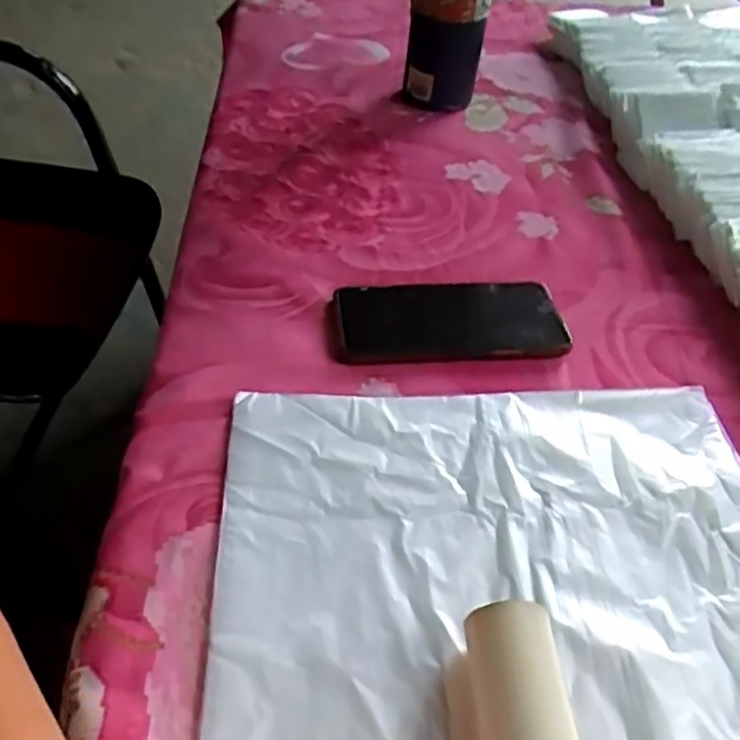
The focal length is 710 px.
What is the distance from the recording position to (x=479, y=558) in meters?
0.374

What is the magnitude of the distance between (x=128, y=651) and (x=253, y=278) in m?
0.287

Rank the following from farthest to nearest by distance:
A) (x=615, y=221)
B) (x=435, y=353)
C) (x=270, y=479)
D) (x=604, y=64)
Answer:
(x=604, y=64), (x=615, y=221), (x=435, y=353), (x=270, y=479)

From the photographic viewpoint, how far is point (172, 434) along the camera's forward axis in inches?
16.85

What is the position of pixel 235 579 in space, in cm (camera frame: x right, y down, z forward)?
(-6.8, 10.7, 35.9)

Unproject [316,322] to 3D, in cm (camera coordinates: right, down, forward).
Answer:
(-3.9, -3.4, 50.8)

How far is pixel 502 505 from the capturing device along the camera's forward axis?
39.9cm

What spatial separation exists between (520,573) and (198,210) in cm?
40.1

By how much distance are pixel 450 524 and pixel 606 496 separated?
0.306 feet

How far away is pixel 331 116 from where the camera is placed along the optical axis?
0.705 metres

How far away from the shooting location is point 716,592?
36.5 cm

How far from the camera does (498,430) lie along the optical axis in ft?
1.424

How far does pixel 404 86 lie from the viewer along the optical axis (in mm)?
732

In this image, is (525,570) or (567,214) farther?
(567,214)

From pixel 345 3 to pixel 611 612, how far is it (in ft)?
2.453

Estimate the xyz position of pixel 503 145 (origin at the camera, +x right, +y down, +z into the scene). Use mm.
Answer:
(130, -219, 688)

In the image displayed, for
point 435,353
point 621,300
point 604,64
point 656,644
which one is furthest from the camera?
point 604,64

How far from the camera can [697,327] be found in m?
0.521

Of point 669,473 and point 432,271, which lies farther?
point 432,271

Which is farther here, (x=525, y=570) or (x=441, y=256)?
(x=441, y=256)

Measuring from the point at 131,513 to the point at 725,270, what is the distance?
460 millimetres

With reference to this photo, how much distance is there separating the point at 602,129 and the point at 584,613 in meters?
0.528

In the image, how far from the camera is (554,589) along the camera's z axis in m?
0.363
